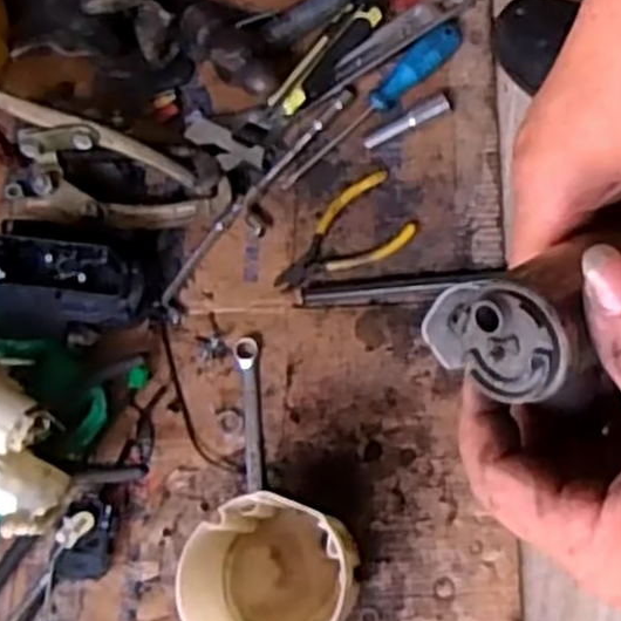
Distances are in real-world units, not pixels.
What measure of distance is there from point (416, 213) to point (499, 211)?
0.069m

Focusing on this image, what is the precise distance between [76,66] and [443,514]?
0.514 m

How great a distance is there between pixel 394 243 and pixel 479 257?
0.230ft

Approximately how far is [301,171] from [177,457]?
0.249 meters

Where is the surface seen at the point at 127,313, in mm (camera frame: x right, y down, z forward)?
(-137, 0, 741)

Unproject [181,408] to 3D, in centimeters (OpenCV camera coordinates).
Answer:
(-9.7, 7.4, 75.0)

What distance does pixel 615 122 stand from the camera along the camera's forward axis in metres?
0.265

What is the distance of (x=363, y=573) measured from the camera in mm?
688

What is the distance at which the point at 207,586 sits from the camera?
67.7 centimetres

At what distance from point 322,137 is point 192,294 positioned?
0.554 ft

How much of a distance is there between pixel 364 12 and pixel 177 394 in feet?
1.175

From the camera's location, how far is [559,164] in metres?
0.281

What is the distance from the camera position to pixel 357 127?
782 millimetres

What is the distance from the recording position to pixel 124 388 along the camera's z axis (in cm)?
75.4

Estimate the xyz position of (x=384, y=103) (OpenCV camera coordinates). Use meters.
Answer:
(0.064, -0.176, 0.776)

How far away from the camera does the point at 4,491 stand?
2.226 ft

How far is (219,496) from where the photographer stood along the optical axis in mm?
725

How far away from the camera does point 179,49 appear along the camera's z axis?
84.2 cm
